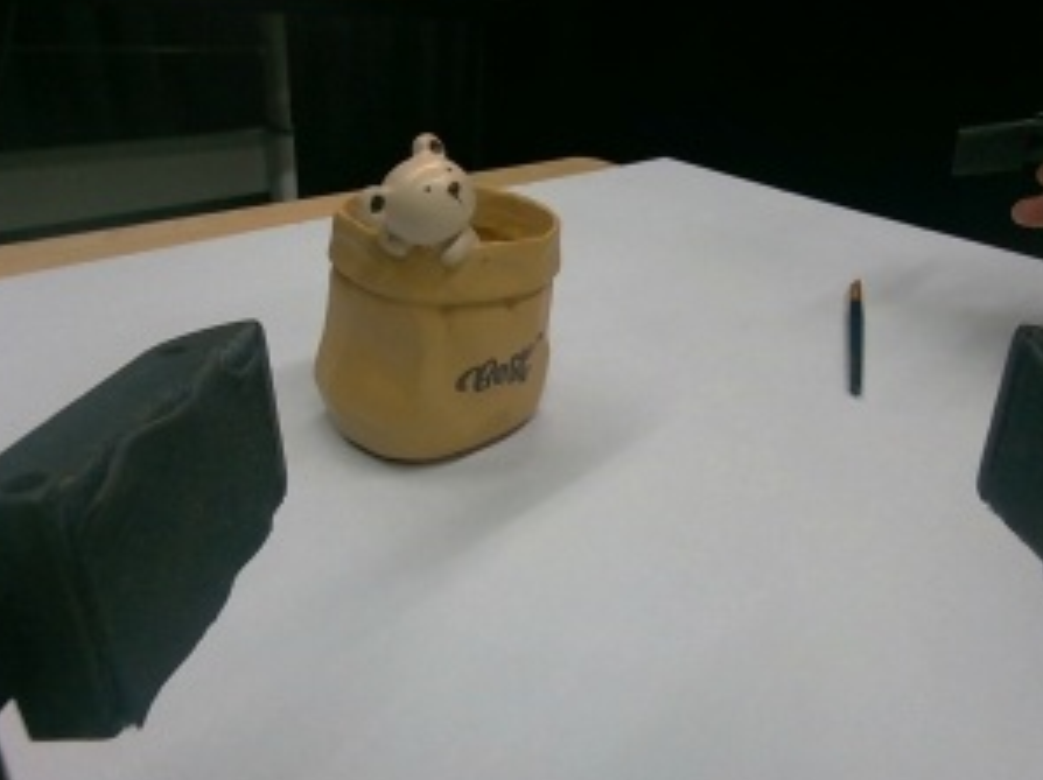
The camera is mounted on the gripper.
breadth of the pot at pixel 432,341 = 0.07 meters.
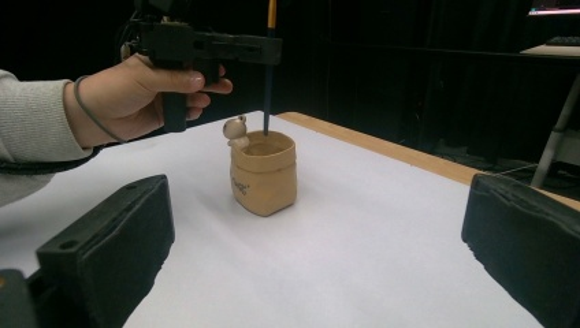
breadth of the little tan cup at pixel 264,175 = 0.08 meters.
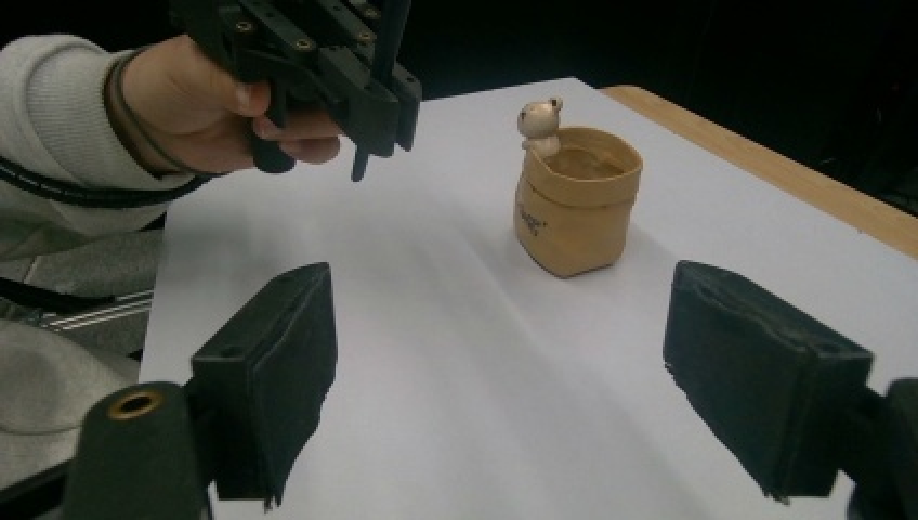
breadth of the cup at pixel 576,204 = 0.08 meters.
